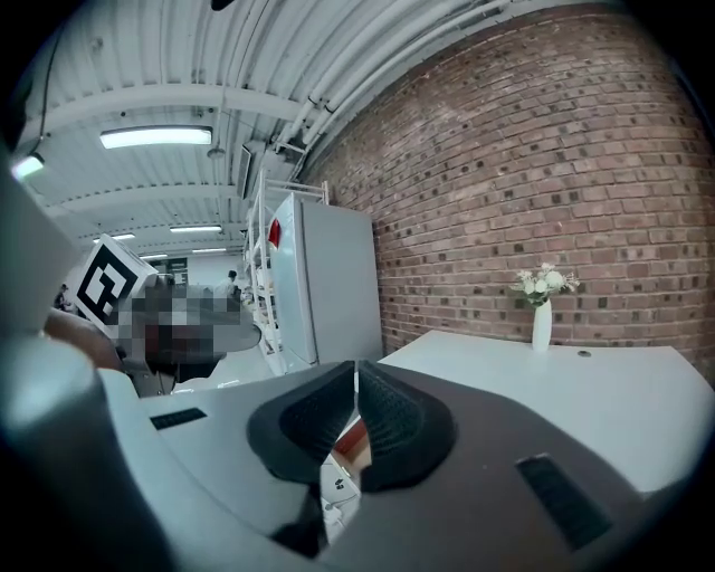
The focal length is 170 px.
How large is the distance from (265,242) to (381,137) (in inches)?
45.89

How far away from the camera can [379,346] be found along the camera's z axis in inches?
44.52

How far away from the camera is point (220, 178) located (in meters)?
2.102

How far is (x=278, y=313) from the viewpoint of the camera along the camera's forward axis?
1.084m

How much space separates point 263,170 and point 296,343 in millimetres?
1357

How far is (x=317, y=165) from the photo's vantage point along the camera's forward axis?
5.736ft

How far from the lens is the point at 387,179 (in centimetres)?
104.0

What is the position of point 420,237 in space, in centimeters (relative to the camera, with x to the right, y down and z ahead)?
(35.0, -25.8, 91.6)

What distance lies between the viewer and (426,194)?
2.787 ft

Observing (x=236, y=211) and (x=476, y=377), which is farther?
(x=236, y=211)

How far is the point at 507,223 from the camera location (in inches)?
22.43

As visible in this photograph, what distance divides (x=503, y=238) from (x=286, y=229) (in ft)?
3.371

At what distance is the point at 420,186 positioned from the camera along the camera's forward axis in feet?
2.841

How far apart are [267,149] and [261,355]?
9.644ft

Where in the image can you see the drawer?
(349, 441)

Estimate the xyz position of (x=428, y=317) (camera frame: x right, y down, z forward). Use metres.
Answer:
(0.400, 0.203, 0.927)

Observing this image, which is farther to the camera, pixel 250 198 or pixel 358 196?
pixel 250 198
